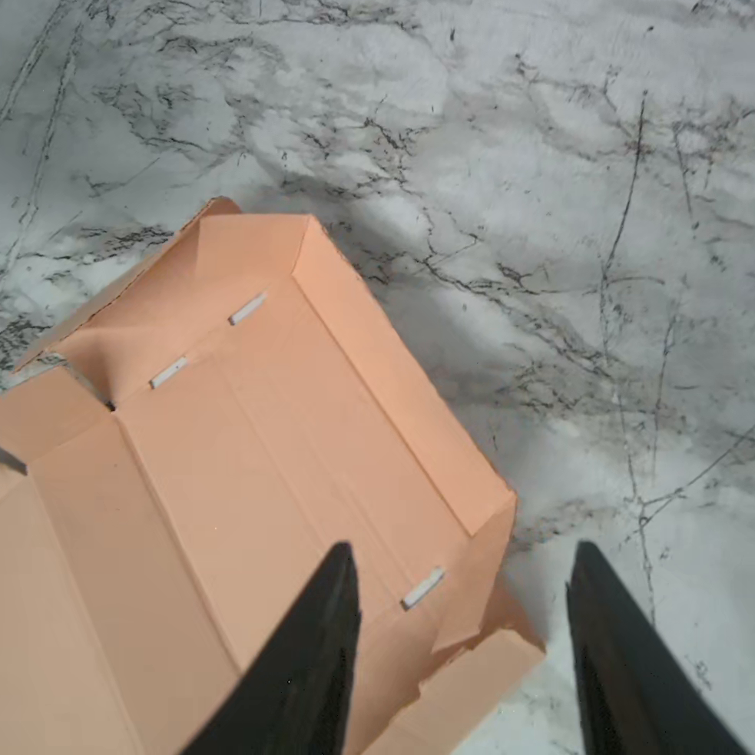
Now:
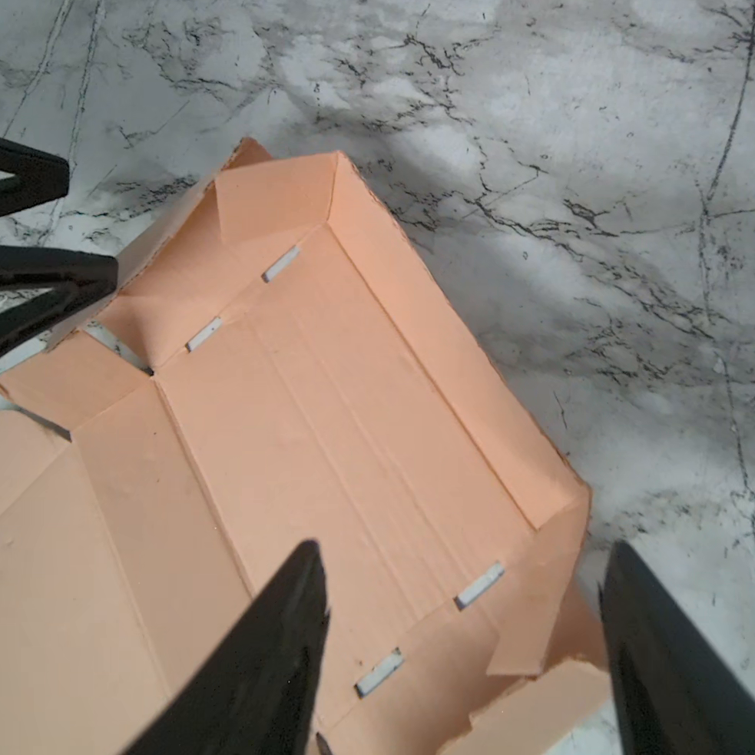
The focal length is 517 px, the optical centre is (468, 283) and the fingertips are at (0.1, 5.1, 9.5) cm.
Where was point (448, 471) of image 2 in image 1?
[396, 490]
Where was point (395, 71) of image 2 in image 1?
[355, 148]
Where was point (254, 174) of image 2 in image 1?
[229, 225]
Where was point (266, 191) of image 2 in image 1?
[239, 241]
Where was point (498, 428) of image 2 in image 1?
[442, 452]
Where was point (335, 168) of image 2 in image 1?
[305, 227]
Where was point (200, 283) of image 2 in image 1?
[167, 323]
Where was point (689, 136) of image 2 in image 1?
[593, 218]
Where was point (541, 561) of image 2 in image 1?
[475, 562]
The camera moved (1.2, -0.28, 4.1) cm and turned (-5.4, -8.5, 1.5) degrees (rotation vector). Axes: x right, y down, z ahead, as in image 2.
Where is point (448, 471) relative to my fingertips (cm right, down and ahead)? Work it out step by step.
Same point in image 1: (396, 490)
Lens distortion: small, but non-square pixels can throw off triangulation
Estimated depth ≈ 19.2 cm
Right of the camera ≈ -0.8 cm
Down from the camera ≈ 6.5 cm
Offset = (right, down, depth) - fingertips = (-0.8, 6.5, 19.2) - (0.1, 5.1, 9.5) = (-0.9, 1.4, 9.7) cm
Between the fingers? no
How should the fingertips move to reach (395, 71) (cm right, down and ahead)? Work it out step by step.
Same point in image 1: (355, 148)
Lens distortion: small
Corrected for the turn = (355, 148) rotated by (5.4, 8.5, -1.5) degrees = (427, 100)
Parallax in x = 427 - 395 = 32 px
Pixels from centre = 427 - 468 = -41 px
Depth = (focal length · move right - pixels from centre · move ahead) / parallax = (517 · 1.2 - (-41) · 4.1) / 32 = (620.4 - (-168.1)) / 32 = 788.5 / 32 = 24.6 cm
Right of the camera ≈ -3.5 cm
Down from the camera ≈ -9.4 cm
Offset = (right, down, depth) - fingertips = (-3.5, -9.4, 24.6) - (0.1, 5.1, 9.5) = (-3.6, -14.5, 15.1) cm
Between the fingers? no
